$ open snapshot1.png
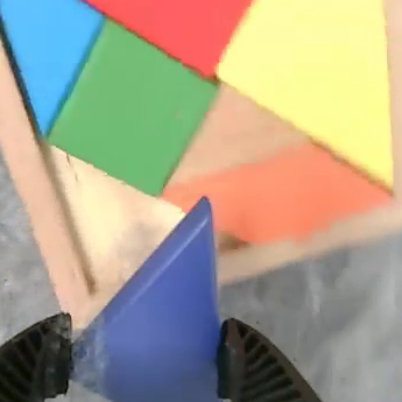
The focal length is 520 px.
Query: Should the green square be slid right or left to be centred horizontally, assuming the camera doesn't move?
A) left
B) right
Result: B)
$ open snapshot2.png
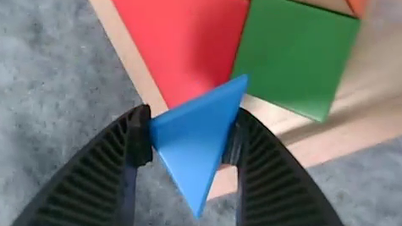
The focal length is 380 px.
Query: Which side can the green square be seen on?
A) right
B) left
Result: A)
